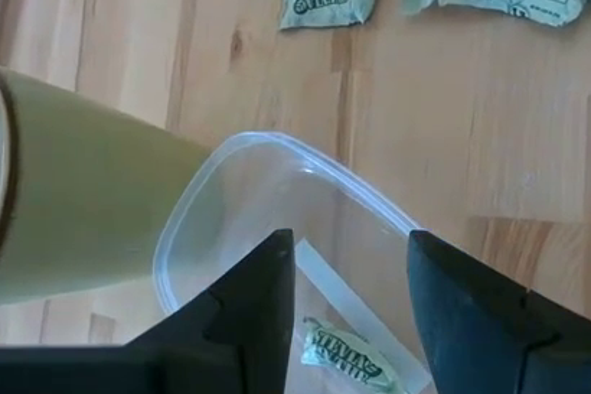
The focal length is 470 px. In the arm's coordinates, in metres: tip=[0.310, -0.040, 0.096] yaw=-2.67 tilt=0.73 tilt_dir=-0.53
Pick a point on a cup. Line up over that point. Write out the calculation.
Cup: at (32, 184)
Spot straight below the gripper: (436, 268)
Offset right in the picture ≈ -0.108 m
Offset up in the picture ≈ 0.025 m
Picture right, in the arm's axes = (cos(yaw), sin(yaw)) = (cos(-2.67), sin(-2.67)) = (-0.891, -0.454)
Picture up, in the arm's axes = (-sin(yaw), cos(yaw)) = (0.454, -0.891)
Move = offset right * picture right + offset up * picture up = -0.108 * (-0.891, -0.454) + 0.025 * (0.454, -0.891) = (0.108, 0.027) m
Target = tip + move = (0.310, -0.040) + (0.108, 0.027) = (0.418, -0.013) m
Distance to move = sqrt(0.108^2 + 0.027^2) = 0.111 m
Lined up already (within 0.02 m)? 0.111 >= 0.02, so no
